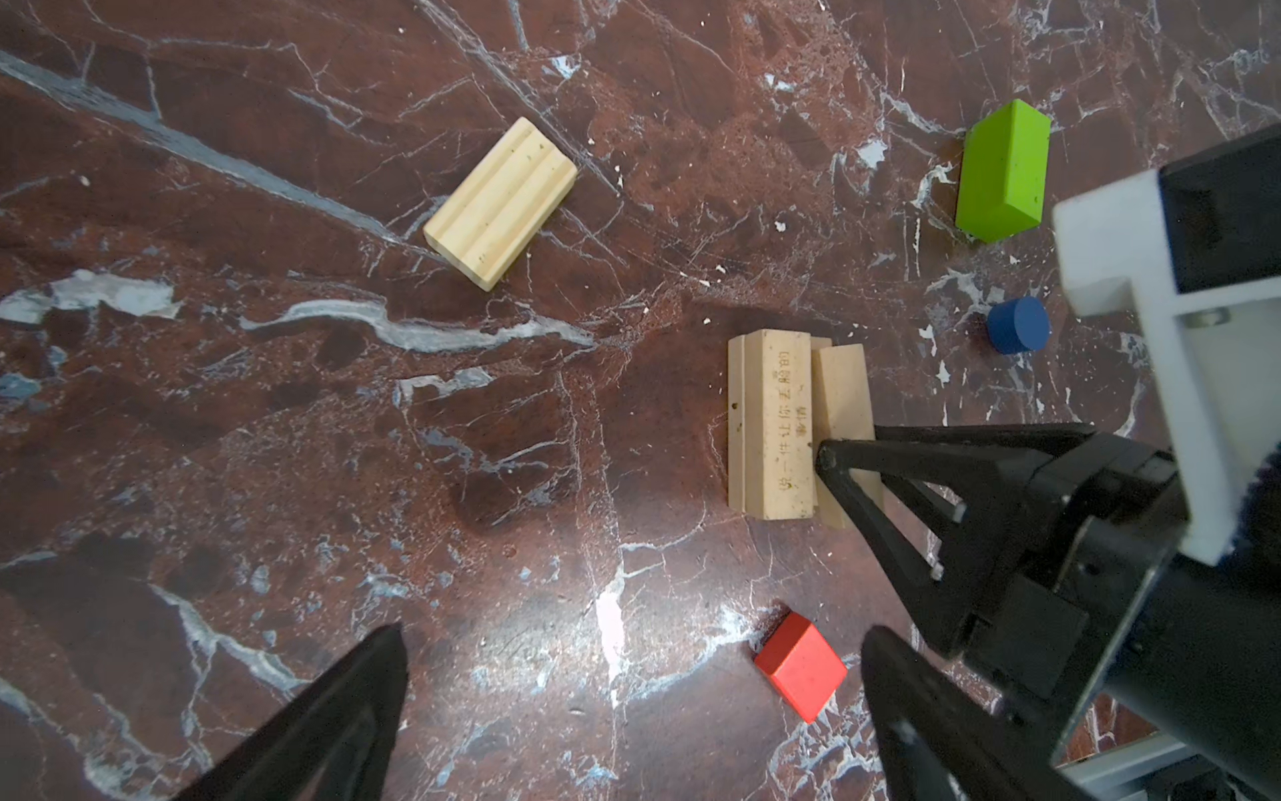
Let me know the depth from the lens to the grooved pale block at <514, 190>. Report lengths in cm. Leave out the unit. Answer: 18
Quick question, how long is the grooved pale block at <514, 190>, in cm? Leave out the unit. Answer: 6
